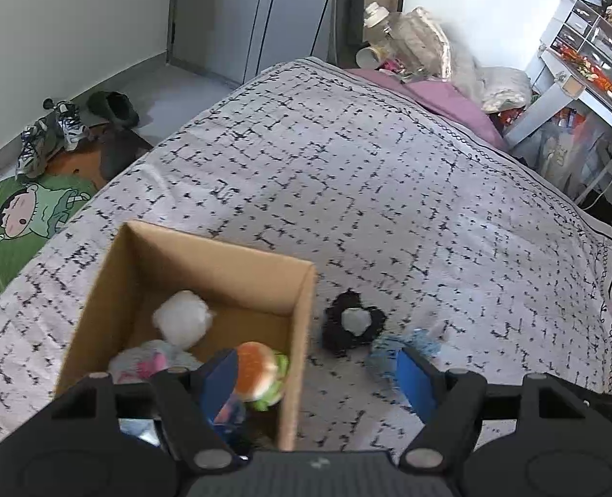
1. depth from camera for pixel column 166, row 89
131.1 centimetres
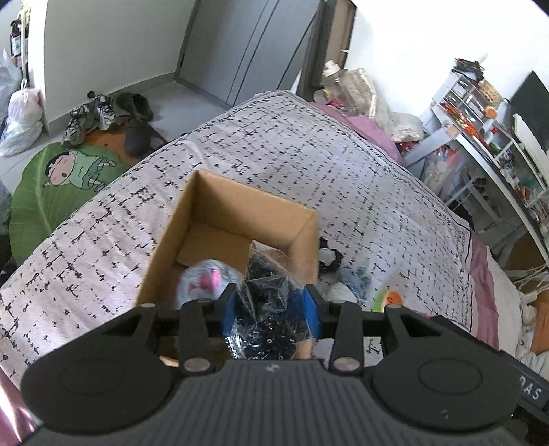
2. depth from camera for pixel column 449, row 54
70.3 centimetres
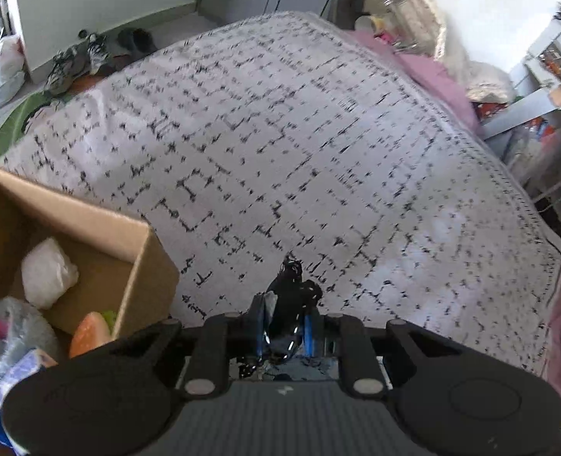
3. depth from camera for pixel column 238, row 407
5.2 centimetres
